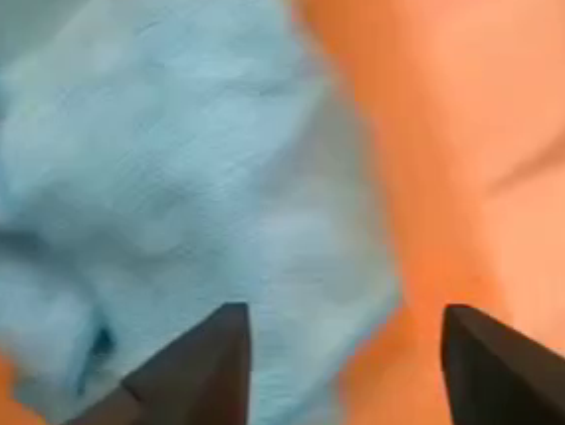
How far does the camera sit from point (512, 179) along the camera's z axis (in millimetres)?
272

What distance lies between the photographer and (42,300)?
18.9cm

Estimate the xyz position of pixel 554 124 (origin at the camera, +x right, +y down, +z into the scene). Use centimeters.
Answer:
(11.5, -3.7, 26.8)

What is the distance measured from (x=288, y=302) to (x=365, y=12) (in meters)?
0.114

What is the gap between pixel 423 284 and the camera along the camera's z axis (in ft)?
0.905

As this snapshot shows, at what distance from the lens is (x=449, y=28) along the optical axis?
0.247 metres

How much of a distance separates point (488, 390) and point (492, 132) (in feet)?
0.645

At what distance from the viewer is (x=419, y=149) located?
25.9cm

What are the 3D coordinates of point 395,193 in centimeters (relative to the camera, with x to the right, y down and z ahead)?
(4.6, -0.8, 26.2)

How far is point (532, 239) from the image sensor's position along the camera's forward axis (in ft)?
0.927

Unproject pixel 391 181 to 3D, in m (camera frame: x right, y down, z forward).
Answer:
(0.044, -0.012, 0.260)

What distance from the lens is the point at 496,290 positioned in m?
0.286

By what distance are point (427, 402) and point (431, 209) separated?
0.306 feet

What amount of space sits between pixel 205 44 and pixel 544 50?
150mm

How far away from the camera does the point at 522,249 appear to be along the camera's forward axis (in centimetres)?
28.3

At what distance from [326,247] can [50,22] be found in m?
0.103

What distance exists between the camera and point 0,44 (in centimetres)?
18.4
